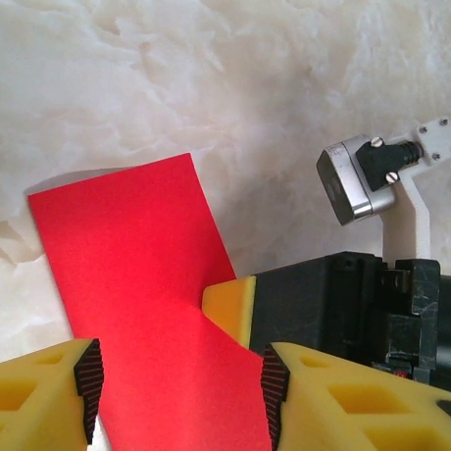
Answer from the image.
Operator: How far does the arm still need to advance before the fingertips are even with the red paper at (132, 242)? Use inches. Number only.
Robot: 4.1
Operator: lateral delta fingertips to the red paper
Use inches.
Robot: left: 1.0
